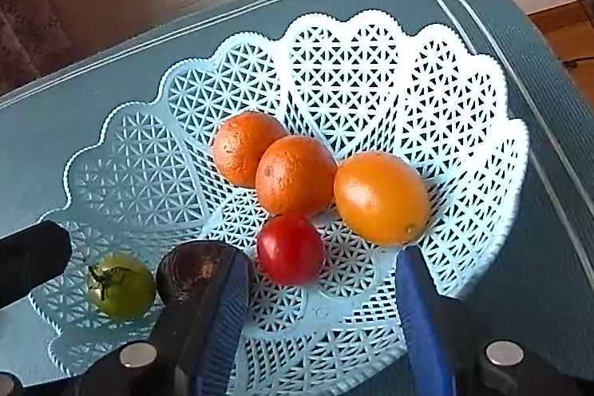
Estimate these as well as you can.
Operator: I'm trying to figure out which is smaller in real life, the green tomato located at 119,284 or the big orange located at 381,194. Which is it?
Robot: The green tomato
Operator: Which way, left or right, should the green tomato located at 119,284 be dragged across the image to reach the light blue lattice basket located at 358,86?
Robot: Right
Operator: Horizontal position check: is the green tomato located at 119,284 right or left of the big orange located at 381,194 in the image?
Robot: Left
